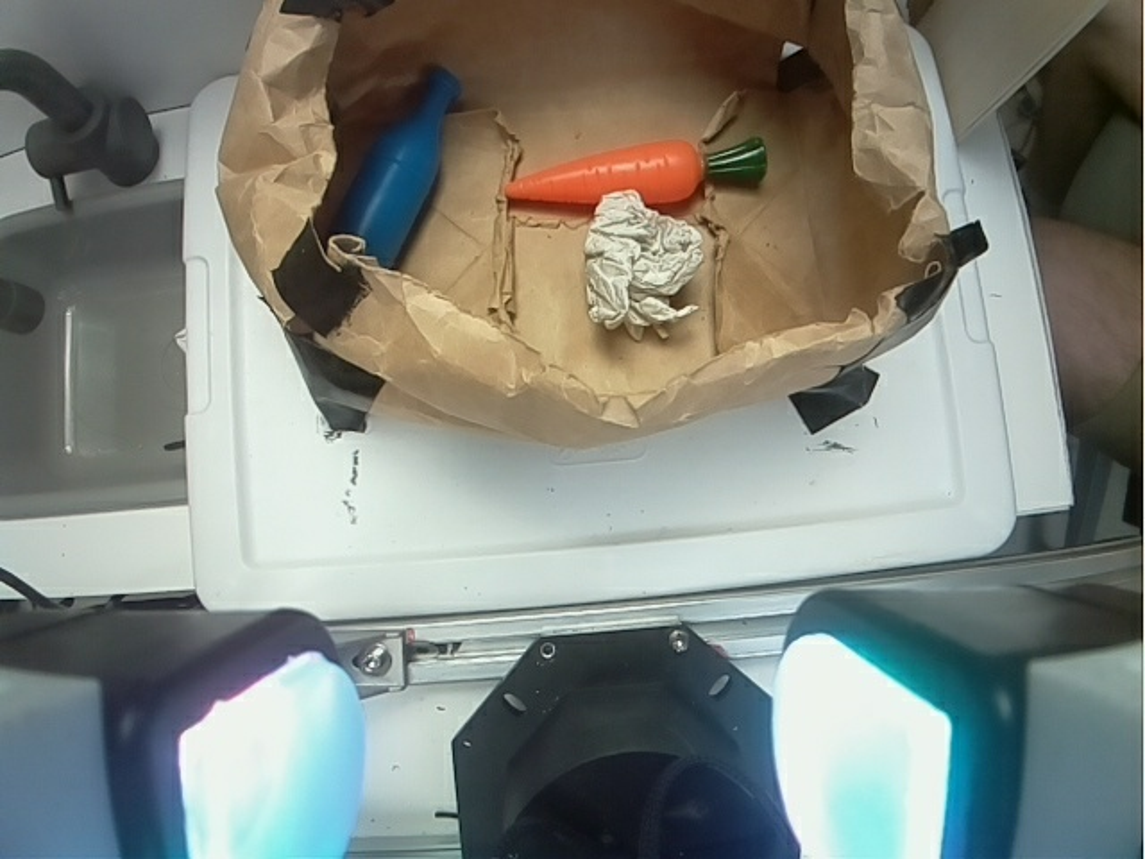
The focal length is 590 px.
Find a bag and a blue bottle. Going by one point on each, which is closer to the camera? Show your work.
Bag: pixel (539, 383), depth ≈ 16.3 cm
Blue bottle: pixel (396, 170), depth ≈ 27.5 cm
Compare the depths: 16.3 < 27.5
Closer: bag
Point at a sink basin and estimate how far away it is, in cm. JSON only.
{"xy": [81, 358], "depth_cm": 32.3}
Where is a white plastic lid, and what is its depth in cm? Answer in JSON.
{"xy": [591, 493], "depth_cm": 28.7}
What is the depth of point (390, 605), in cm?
28.8
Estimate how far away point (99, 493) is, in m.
0.312
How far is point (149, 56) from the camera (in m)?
0.287
